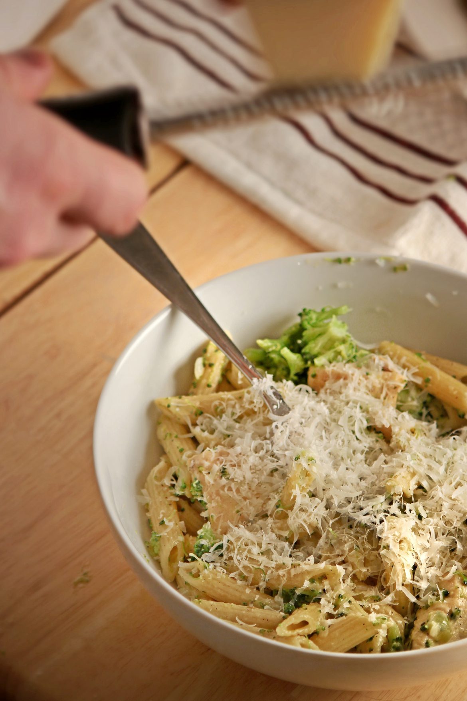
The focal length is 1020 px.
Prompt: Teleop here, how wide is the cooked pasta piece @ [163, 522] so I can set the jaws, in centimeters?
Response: Approx. 1.0 cm.

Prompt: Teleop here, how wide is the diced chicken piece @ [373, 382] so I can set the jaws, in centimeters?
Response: Approx. 2.2 cm.

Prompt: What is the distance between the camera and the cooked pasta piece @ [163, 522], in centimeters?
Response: Approx. 37.2 cm.

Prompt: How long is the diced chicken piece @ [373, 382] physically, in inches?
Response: Approx. 1.4 in.

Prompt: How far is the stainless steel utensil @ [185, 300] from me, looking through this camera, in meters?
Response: Approx. 0.386 m.

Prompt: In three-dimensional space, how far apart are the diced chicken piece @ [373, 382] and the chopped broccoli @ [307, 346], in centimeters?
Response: Approx. 3.2 cm.

